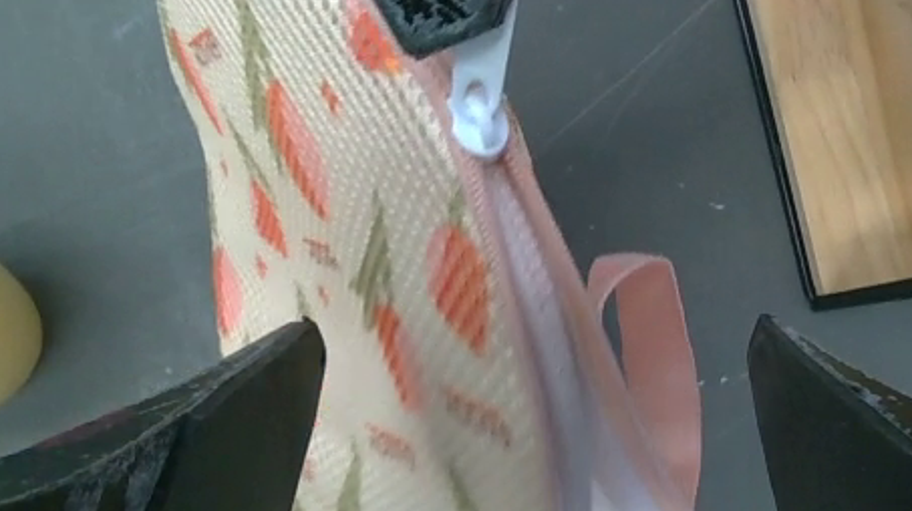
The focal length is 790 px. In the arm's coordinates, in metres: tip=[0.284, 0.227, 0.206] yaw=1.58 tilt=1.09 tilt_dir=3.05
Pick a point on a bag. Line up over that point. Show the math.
Bag: at (460, 429)
Going straight down, the gripper lands at: (535, 343)
Offset right in the picture ~ -0.015 m
Offset up in the picture ~ -0.016 m
Picture right, in the arm's axes = (cos(yaw), sin(yaw)) = (cos(1.58), sin(1.58)) = (-0.009, 1.000)
Picture up, in the arm's axes = (-sin(yaw), cos(yaw)) = (-1.000, -0.009)
Move = offset right * picture right + offset up * picture up = -0.015 * (-0.009, 1.000) + (-0.016) * (-1.000, -0.009) = (0.016, -0.015) m
Goal = tip + move = (0.284, 0.227) + (0.016, -0.015) = (0.300, 0.212) m
Distance to move = sqrt(0.016**2 + (-0.015)**2) = 0.022 m
Lined up before the move (within 0.02 m)? 0.022 >= 0.02, so no
